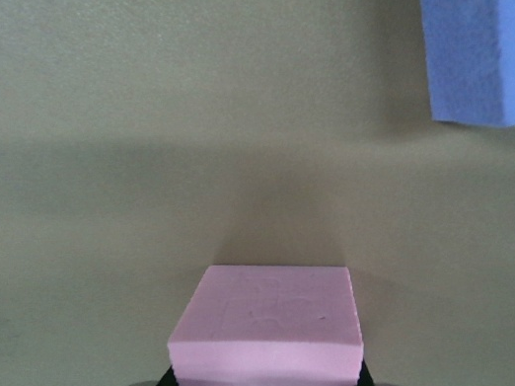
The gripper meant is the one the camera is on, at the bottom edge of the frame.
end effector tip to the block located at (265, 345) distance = 56 millimeters.
